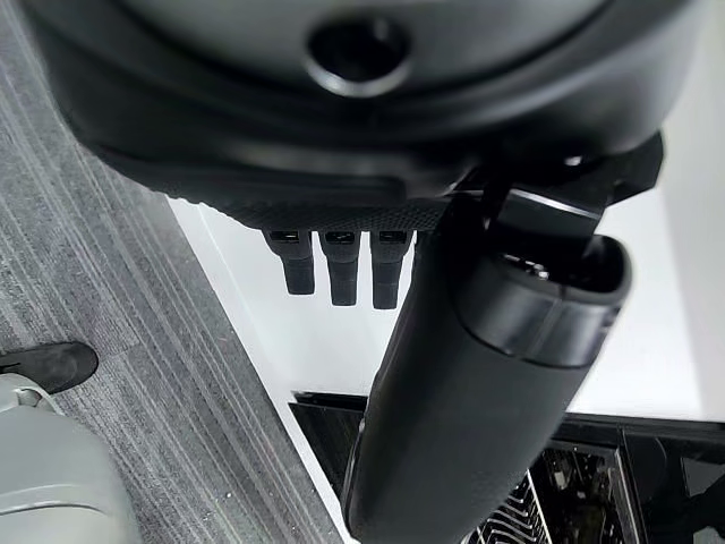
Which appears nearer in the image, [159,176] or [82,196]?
[159,176]

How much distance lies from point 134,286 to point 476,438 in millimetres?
663

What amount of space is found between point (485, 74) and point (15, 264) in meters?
0.680

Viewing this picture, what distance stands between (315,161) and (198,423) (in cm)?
70.0

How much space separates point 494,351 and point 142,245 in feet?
2.241

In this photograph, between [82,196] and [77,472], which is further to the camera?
[82,196]

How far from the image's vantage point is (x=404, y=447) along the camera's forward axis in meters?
0.080

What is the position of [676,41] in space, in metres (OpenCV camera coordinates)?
(0.042, -0.034, 0.047)

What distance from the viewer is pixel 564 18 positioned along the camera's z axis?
44mm

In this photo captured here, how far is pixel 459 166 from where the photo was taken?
0.064 meters

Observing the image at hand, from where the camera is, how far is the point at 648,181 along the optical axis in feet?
0.206

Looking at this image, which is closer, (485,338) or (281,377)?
(485,338)

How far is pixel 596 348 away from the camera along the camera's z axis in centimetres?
6.2

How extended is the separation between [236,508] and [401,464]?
2.440ft

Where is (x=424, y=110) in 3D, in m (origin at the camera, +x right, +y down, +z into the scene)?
(0.007, -0.028, 0.054)

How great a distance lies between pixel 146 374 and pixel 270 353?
20.9cm

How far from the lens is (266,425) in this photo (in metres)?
0.719

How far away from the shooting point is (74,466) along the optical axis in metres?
0.207

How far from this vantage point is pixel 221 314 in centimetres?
67.1

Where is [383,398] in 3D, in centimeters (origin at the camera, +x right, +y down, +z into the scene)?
(0.1, 2.8, 8.4)

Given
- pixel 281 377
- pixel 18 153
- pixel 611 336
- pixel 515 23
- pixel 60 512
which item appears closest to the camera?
pixel 515 23

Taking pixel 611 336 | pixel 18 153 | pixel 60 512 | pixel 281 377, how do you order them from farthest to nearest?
pixel 281 377 → pixel 18 153 → pixel 611 336 → pixel 60 512

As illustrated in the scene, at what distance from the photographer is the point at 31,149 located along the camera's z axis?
49.8cm
